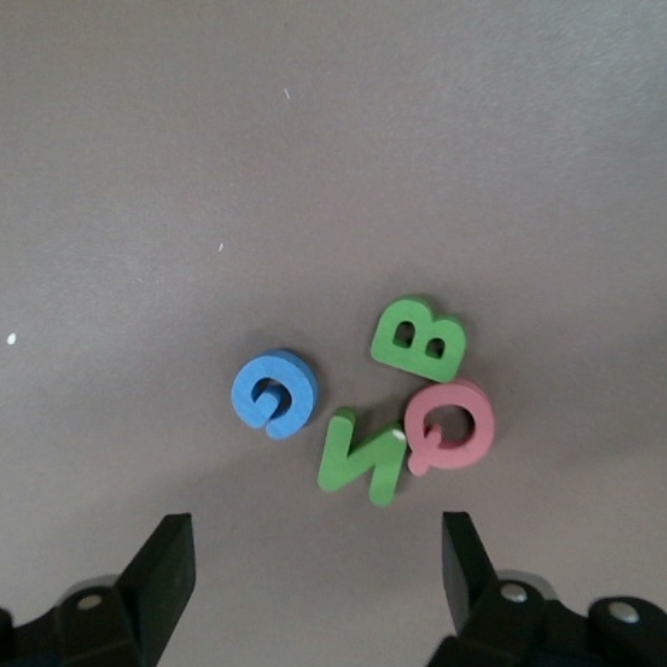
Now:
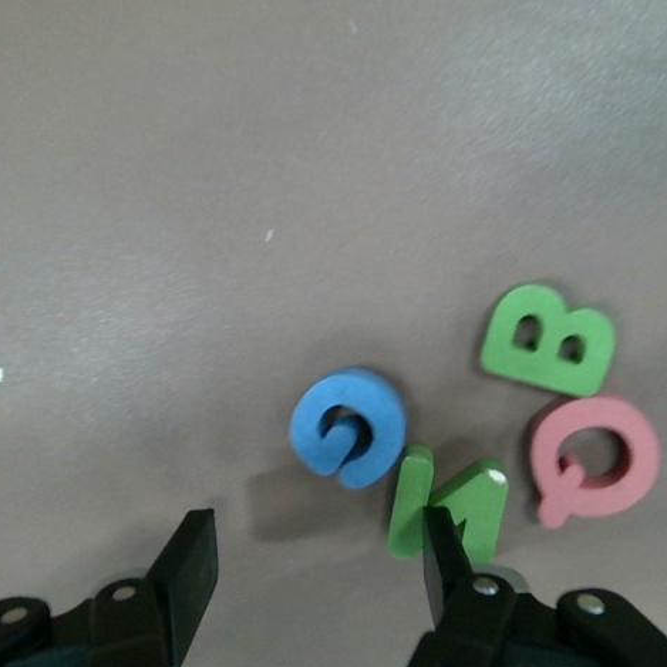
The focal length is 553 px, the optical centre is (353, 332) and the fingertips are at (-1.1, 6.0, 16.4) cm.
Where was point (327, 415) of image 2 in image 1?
[259, 385]
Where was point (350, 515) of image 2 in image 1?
[277, 457]
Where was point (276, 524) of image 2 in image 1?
[222, 462]
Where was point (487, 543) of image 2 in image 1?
[389, 483]
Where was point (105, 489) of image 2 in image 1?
[94, 430]
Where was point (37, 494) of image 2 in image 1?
[42, 430]
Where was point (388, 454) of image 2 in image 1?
[302, 415]
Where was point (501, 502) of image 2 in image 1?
[401, 454]
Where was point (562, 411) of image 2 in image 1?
[427, 392]
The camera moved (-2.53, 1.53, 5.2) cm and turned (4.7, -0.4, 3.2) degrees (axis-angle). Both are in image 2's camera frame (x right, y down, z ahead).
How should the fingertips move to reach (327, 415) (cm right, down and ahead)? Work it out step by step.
In image 1: (259, 385)
Lens distortion: small
Corrected for the turn = (259, 385) rotated by (-4.7, 0.4, -3.2) degrees = (266, 436)
Disparity in x = 266 - 327 = -61 px
Pixels from centre = 266 - 353 = -87 px
Depth = (focal length * move right - pixels from centre * move ahead) / disparity = (553 * (-2.53) - (-87) * 5.2) / (-61) = (-1399.09 - (-452.4)) / (-61) = -946.69 / (-61) = 15.5 cm
Right of the camera = (x - centre x) * depth / focal length = (327 - 353) * 15.5 / 553 = -0.7 cm
Down from the camera = (y - centre y) * depth / focal length = (415 - 332) * 15.5 / 553 = 2.3 cm
From the fingertips = (right, down, depth) - fingertips = (-0.7, 2.3, 15.5) - (-1.1, 6.0, 16.4) = (0.4, -3.7, -0.9) cm
Is that point where the fingertips would close? no
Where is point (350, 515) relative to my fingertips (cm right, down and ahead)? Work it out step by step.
In image 1: (277, 457)
Lens distortion: small
Corrected for the turn = (277, 457) rotated by (-4.7, 0.4, -3.2) degrees = (288, 510)
Disparity in x = 288 - 350 = -62 px
Pixels from centre = 288 - 353 = -65 px
Depth = (focal length * move right - pixels from centre * move ahead) / disparity = (553 * (-2.53) - (-65) * 5.2) / (-62) = (-1399.09 - (-338)) / (-62) = -1061.09 / (-62) = 17.1 cm
Right of the camera = (x - centre x) * depth / focal length = (350 - 353) * 17.1 / 553 = -0.1 cm
Down from the camera = (y - centre y) * depth / focal length = (515 - 332) * 17.1 / 553 = 5.7 cm
From the fingertips = (right, down, depth) - fingertips = (-0.1, 5.7, 17.1) - (-1.1, 6.0, 16.4) = (1.0, -0.3, 0.7) cm
Is that point where the fingertips would close? maybe
